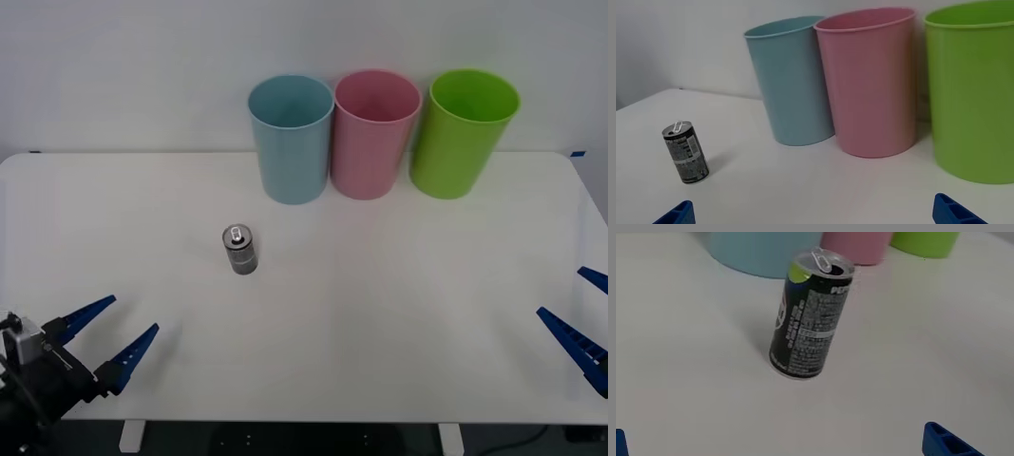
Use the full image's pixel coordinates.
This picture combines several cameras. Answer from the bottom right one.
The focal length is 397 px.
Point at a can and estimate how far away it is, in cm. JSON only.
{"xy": [810, 314], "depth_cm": 31.4}
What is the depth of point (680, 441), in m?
0.270
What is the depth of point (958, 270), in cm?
68.2
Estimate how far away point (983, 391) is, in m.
0.388
